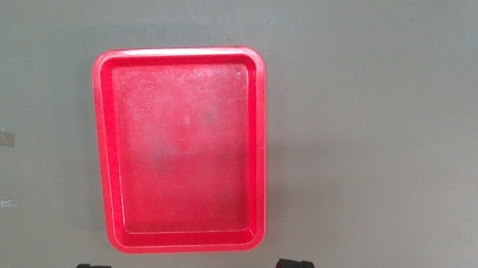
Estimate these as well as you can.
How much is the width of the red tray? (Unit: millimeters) roughly 263 millimetres
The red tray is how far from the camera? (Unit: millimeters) roughly 593 millimetres
